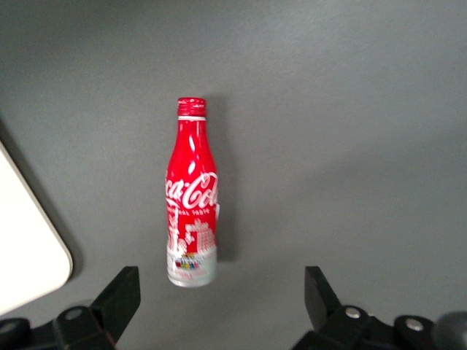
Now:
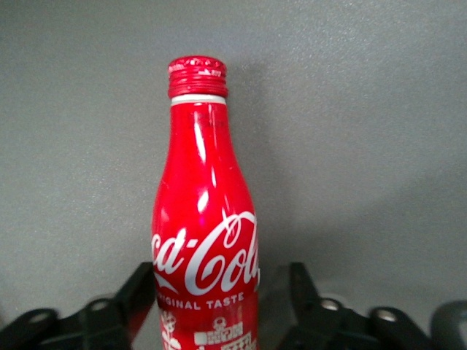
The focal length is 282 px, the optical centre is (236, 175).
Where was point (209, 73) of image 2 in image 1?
[198, 106]
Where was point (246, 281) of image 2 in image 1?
[211, 205]
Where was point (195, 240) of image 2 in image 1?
[188, 183]
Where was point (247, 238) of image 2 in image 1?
[212, 185]
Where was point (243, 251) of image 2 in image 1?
[210, 190]
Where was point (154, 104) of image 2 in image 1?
[165, 112]
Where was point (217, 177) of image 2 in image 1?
[199, 155]
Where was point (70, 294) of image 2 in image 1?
[112, 216]
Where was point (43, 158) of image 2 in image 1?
[98, 138]
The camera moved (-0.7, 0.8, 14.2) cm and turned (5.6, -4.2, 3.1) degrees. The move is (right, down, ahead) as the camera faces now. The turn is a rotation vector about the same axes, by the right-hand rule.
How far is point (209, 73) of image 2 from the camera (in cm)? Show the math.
Same point in image 1: (198, 106)
Lens distortion: small
With the camera's turn undone = (198, 106) rotated by (-5.6, 4.2, -3.1) degrees = (217, 137)
Disparity in y = 137 − 73 = 64 px
Pixels from centre = 137 − 175 = -38 px
Depth = (focal length × move down − pixels from centre × move ahead) ÷ disparity = (282 × 0.8 − (-38) × 14.2) ÷ 64 = (225.6 − (-539.6)) ÷ 64 = 765.2 ÷ 64 = 12.0 cm
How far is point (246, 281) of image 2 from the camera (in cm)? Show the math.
Same point in image 1: (211, 205)
Lens distortion: small
With the camera's turn undone = (211, 205) rotated by (-5.6, 4.2, -3.1) degrees = (234, 234)
Disparity in y = 234 − 281 = -47 px
Pixels from centre = 234 − 175 = 59 px
Depth = (focal length × move down − pixels from centre × move ahead) ÷ disparity = (282 × 0.8 − 59 × 14.2) ÷ (-47) = (225.6 − 837.8) ÷ (-47) = -612.2 ÷ (-47) = 13.0 cm
